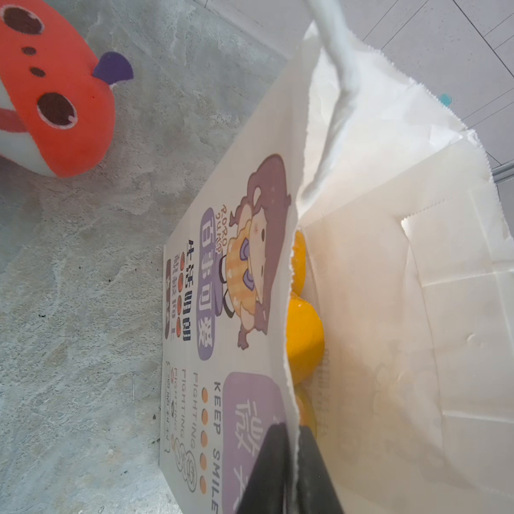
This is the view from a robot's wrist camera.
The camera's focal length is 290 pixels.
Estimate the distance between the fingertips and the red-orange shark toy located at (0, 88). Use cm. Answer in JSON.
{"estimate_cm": 27.0}
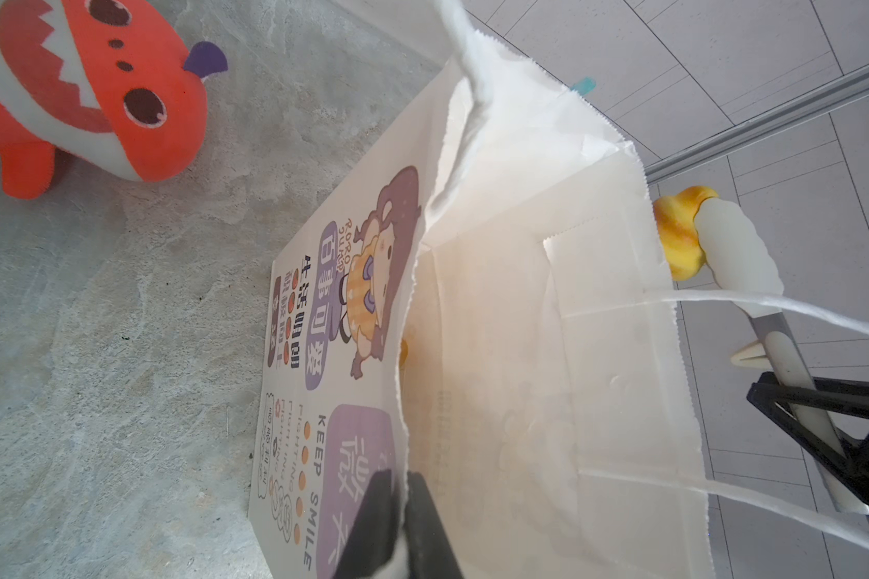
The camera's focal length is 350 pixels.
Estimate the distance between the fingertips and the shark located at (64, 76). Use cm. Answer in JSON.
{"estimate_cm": 28.1}
